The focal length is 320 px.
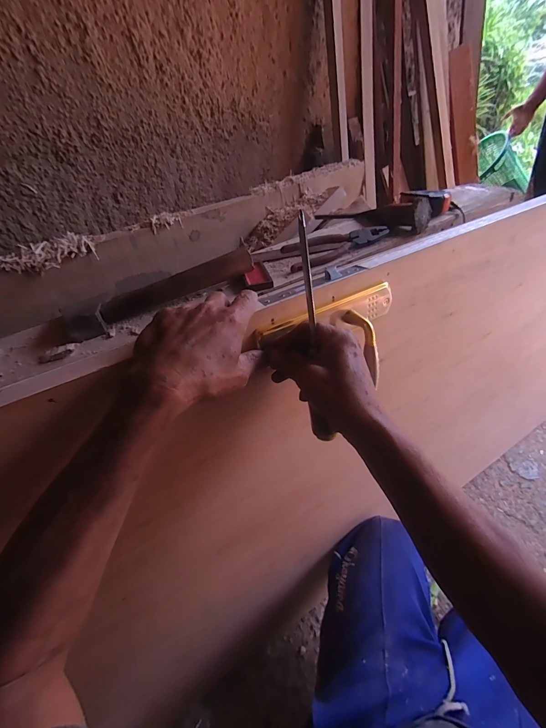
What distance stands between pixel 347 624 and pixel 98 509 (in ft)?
1.571

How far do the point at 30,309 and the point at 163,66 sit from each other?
712mm

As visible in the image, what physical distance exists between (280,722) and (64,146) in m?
1.355

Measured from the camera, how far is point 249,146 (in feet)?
3.416

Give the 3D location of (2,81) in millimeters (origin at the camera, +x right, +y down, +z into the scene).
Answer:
(-586, -611, 685)

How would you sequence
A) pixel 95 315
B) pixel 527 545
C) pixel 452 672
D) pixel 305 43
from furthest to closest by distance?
pixel 305 43 → pixel 527 545 → pixel 452 672 → pixel 95 315

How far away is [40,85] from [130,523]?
0.965 meters

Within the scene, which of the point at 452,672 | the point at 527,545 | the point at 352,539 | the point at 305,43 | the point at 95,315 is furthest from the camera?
the point at 305,43

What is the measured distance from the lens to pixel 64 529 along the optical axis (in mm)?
215

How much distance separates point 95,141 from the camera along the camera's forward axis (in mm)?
820

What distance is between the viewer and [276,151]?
108.8cm

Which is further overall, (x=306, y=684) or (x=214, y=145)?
(x=214, y=145)

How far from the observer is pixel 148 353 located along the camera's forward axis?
260mm

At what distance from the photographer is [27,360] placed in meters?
0.394

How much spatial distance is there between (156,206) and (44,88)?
1.089 ft

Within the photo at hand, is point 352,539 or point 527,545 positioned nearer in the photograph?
point 352,539

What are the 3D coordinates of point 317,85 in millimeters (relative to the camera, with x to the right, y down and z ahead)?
(148, -930, 1056)

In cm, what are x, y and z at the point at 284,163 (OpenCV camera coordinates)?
(4.0, -70.9, 112.0)

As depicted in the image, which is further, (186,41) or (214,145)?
(214,145)

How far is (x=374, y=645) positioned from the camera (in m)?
0.463

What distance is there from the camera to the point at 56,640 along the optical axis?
0.211 metres

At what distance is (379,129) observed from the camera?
1.219 m

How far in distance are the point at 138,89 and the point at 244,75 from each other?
320 mm
